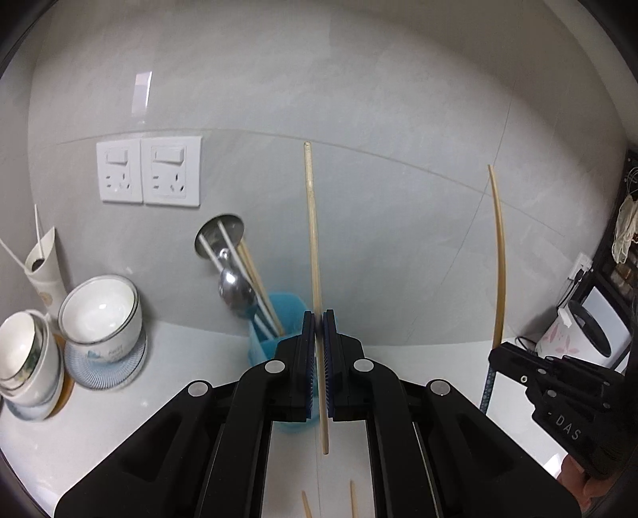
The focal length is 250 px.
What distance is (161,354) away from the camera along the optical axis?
31.5 centimetres

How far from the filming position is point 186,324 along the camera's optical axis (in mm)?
362

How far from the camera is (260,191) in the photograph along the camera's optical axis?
0.811ft

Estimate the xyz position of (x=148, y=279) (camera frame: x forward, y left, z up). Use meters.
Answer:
(0.300, 0.246, -0.024)

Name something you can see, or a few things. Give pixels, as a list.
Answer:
- thin pale chopstick (312, 239)

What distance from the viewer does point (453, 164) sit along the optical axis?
0.780 ft

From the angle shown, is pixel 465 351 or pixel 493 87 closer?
pixel 493 87

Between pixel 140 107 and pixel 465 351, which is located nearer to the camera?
pixel 140 107

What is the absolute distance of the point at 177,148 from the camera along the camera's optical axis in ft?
0.68

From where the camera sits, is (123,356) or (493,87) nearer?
(493,87)

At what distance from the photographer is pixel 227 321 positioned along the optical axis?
0.35 metres

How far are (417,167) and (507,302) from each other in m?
0.35

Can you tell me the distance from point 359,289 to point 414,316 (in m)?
0.12

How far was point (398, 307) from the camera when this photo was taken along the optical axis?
353mm

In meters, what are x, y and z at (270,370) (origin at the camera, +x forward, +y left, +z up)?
(0.074, 0.015, -0.035)

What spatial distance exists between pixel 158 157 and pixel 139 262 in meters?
0.16

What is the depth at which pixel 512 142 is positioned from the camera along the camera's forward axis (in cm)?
21.4

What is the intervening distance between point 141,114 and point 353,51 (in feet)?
0.75
